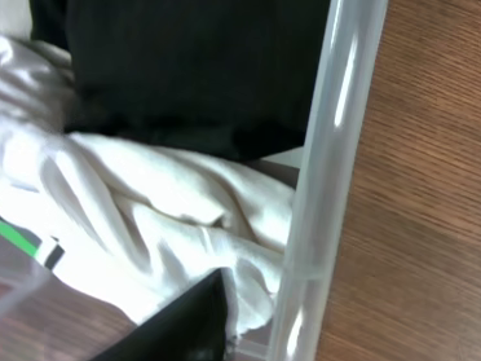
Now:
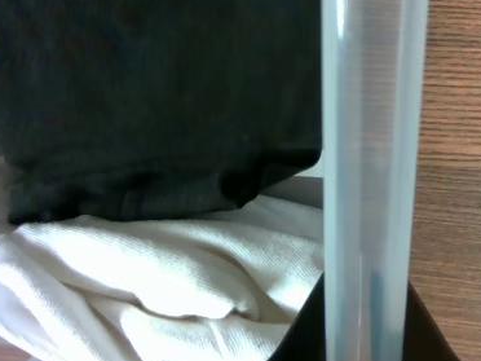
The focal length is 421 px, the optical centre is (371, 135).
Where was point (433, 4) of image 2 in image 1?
[464, 100]
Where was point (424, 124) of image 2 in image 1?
[425, 189]
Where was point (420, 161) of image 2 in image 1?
[412, 216]
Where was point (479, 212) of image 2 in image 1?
[444, 275]
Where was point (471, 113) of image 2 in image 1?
[464, 192]
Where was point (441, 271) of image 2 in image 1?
[396, 315]
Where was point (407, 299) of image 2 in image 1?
on the gripper
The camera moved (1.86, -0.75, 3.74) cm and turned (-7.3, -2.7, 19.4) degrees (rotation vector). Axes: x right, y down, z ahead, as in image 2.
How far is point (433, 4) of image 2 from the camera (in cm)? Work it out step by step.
In image 1: (464, 100)
Lens distortion: small
With the camera's turn undone = (464, 100) rotated by (7.3, 2.7, -19.4) degrees = (460, 12)
Parallax in x = 460 - 433 = 27 px
Pixels from centre = 460 - 371 = 89 px
Depth = (focal length · move right - pixels from centre · move ahead) / parallax = (421 · 1.86 - 89 · 3.74) / 27 = (783.06 - 332.86) / 27 = 450.2 / 27 = 16.7 cm
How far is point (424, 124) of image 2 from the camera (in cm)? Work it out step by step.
In image 1: (425, 189)
Lens distortion: small
With the camera's turn undone = (425, 189) rotated by (7.3, 2.7, -19.4) degrees = (451, 112)
Parallax in x = 451 - 424 = 27 px
Pixels from centre = 451 - 371 = 80 px
Depth = (focal length · move right - pixels from centre · move ahead) / parallax = (421 · 1.86 - 80 · 3.74) / 27 = (783.06 - 299.2) / 27 = 483.86 / 27 = 17.9 cm
